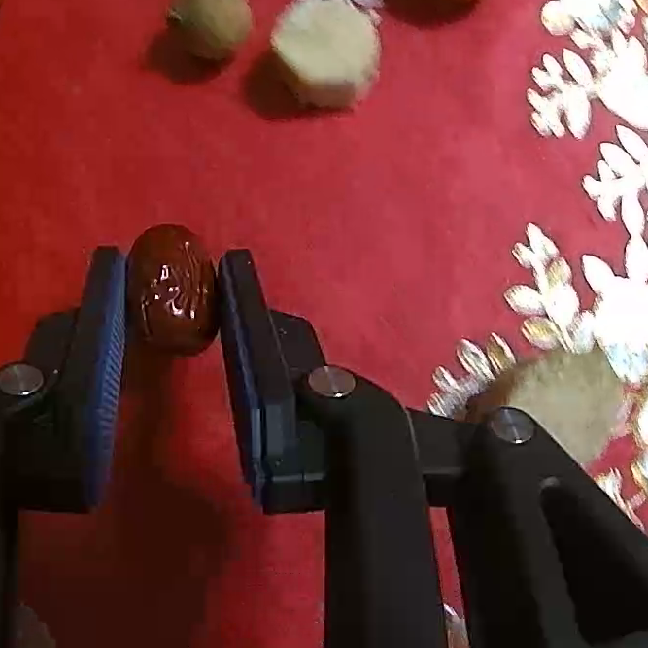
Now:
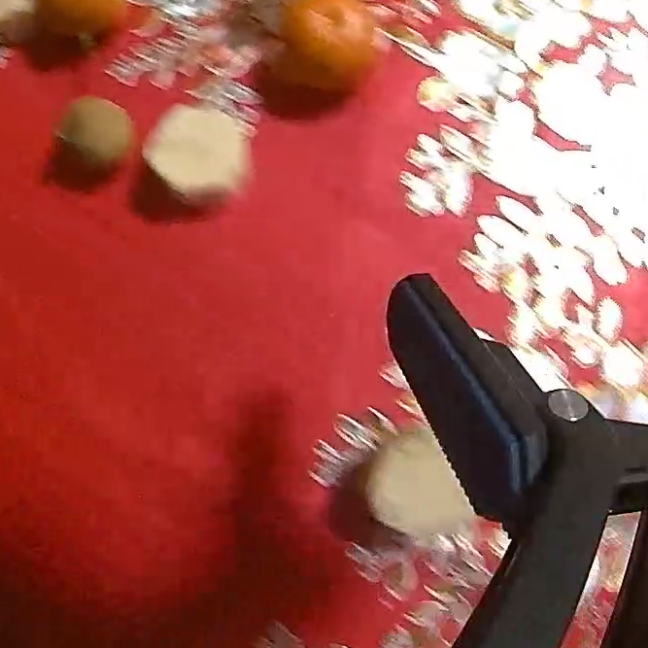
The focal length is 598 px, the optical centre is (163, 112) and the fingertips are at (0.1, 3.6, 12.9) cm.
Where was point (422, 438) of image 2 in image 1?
[549, 367]
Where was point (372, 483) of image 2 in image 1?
[506, 411]
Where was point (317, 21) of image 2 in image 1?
out of view
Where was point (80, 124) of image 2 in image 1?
[198, 6]
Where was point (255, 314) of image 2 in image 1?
[388, 218]
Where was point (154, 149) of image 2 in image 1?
[282, 35]
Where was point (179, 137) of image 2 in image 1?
[307, 26]
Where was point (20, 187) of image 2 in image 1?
[122, 72]
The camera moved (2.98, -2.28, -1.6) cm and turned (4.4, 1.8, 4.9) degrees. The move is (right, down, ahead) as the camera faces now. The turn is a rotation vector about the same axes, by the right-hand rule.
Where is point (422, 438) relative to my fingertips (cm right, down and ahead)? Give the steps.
Match in image 1: (549, 367)
Lens distortion: too large to triangulate
Depth by eye ≈ 12.3 cm
Right of the camera ≈ 6.5 cm
Down from the camera ≈ 8.2 cm
From the fingertips = (right, down, depth) − fingertips = (6.5, 8.2, 12.3) − (0.1, 3.6, 12.9) = (6.4, 4.6, -0.6) cm
Between the fingers? no
